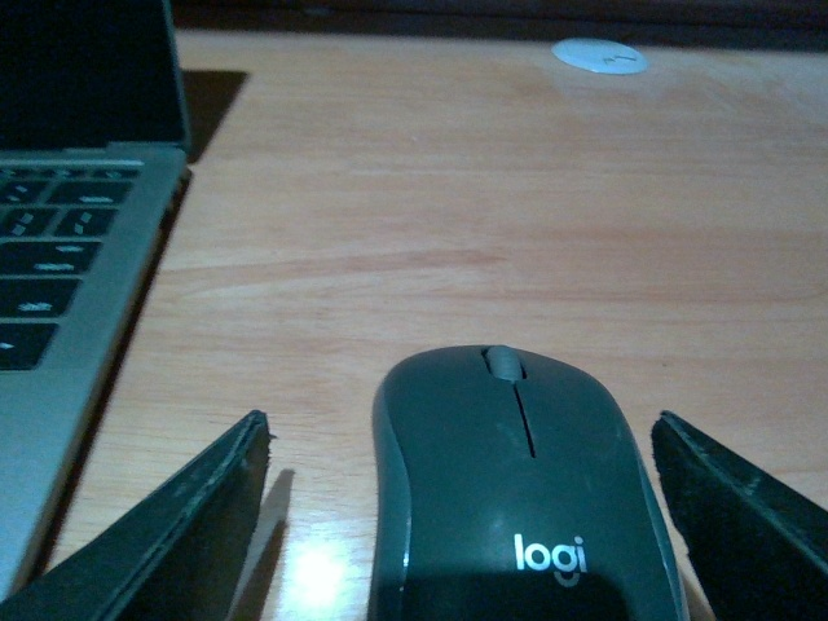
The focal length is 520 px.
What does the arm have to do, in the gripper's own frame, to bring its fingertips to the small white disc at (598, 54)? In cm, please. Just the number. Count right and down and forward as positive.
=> 12.7, -4.8, 35.1
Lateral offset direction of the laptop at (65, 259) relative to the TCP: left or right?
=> left
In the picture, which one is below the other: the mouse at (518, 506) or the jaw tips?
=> the mouse at (518, 506)
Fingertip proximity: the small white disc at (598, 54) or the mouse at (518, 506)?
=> mouse
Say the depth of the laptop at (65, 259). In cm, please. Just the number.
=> 16.4
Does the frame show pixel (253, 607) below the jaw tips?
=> yes
